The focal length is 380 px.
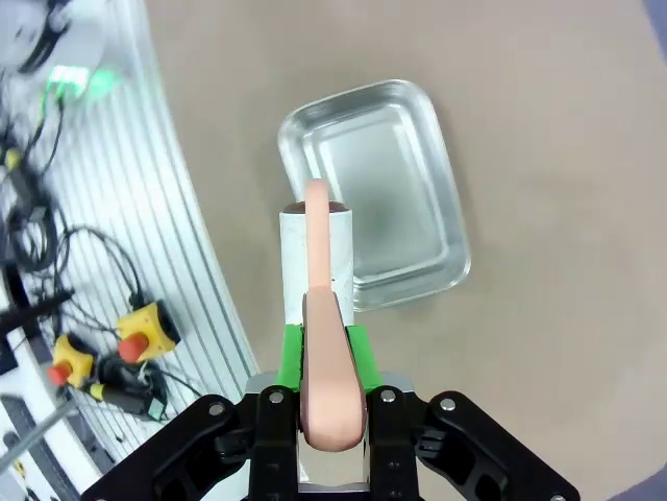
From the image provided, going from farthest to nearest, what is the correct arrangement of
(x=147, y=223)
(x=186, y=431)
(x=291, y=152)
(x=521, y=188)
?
1. (x=147, y=223)
2. (x=521, y=188)
3. (x=291, y=152)
4. (x=186, y=431)

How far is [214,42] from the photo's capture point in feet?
1.117

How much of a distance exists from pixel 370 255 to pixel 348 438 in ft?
0.923

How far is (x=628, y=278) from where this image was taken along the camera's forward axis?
35.2cm

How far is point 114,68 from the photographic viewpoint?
49.1 cm

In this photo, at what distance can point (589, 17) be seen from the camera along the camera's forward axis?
0.293m

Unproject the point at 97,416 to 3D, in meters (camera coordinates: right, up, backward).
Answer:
(-0.522, -0.353, -0.655)

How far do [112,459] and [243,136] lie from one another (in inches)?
31.97

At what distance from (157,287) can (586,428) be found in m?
0.683

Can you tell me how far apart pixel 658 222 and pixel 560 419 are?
27.8 centimetres

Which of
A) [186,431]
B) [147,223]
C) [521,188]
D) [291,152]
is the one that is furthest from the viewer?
[147,223]

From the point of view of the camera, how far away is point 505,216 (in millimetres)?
354

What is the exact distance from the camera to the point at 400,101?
31.0 cm

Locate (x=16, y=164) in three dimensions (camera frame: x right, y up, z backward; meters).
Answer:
(-0.596, 0.169, -0.504)

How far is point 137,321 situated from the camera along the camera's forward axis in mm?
522

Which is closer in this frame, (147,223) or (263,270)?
(263,270)

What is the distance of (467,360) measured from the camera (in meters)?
0.390

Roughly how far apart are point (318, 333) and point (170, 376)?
579mm

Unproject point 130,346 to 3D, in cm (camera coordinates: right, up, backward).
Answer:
(-30.0, -13.2, -48.4)

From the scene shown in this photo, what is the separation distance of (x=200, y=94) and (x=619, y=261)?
0.503 meters

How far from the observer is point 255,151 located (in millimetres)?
362

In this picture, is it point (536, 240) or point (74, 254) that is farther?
point (74, 254)

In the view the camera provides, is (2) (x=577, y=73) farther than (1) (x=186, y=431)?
Yes
